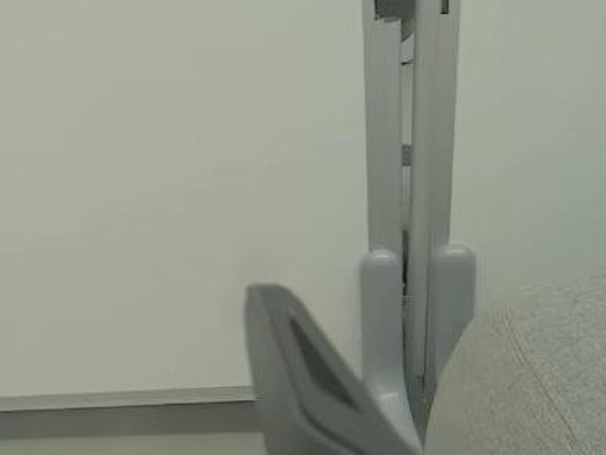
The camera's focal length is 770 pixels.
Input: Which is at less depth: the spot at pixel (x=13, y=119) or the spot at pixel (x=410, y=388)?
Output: spot at pixel (x=13, y=119)
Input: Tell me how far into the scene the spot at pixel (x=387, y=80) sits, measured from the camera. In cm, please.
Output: 76.9
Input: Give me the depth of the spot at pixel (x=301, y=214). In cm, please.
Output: 81.1
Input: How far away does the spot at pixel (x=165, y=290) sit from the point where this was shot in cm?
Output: 83.0
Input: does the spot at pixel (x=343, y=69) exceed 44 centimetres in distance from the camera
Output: yes
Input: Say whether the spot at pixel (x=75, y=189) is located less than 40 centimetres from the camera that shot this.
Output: no
